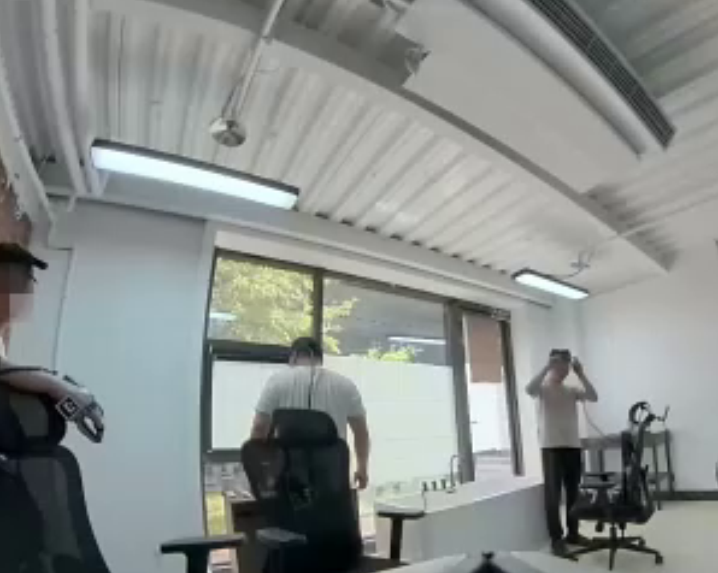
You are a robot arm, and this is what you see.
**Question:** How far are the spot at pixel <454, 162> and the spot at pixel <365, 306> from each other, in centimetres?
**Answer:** 172.5 centimetres

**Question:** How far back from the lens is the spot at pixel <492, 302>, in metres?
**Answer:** 4.315 metres

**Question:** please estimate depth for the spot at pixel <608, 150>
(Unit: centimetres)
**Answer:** 178.7 centimetres

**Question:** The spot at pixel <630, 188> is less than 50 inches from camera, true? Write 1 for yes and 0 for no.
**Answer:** 0

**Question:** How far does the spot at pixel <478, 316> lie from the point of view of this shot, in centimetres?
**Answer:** 435.9 centimetres

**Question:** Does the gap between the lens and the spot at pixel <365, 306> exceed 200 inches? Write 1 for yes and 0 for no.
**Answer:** 0

